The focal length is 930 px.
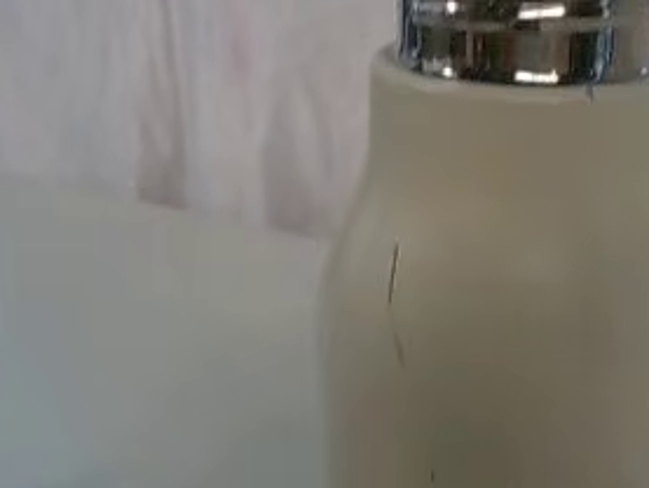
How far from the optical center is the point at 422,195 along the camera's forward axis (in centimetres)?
14.0

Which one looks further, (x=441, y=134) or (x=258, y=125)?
(x=258, y=125)

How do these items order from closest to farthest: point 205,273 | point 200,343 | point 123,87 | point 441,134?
point 441,134 < point 200,343 < point 205,273 < point 123,87

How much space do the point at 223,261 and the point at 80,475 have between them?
243 millimetres

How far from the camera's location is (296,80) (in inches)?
27.24

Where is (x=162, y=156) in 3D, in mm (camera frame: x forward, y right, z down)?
(802, -131, -72)

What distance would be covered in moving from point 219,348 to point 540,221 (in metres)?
0.389

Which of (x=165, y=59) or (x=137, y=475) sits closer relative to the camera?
(x=137, y=475)

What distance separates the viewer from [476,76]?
11.9 cm

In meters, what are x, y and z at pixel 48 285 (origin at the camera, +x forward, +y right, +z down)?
(0.605, -0.168, 0.026)

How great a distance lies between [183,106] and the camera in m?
0.771

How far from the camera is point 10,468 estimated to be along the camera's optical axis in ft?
1.349

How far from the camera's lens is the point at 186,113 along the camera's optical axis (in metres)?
0.771

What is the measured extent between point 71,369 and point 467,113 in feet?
1.349

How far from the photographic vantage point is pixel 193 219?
2.361 ft

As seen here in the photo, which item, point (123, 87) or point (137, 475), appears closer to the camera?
point (137, 475)

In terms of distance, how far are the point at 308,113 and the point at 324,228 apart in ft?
0.286

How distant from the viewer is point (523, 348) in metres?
0.129

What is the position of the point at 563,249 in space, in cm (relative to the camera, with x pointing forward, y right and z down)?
(13.2, 3.5, 0.1)

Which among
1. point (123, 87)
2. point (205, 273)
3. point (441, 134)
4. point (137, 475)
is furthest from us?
point (123, 87)

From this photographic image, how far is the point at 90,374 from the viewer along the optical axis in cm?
48.8

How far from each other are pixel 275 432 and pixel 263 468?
2.8 centimetres

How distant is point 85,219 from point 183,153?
0.339 ft
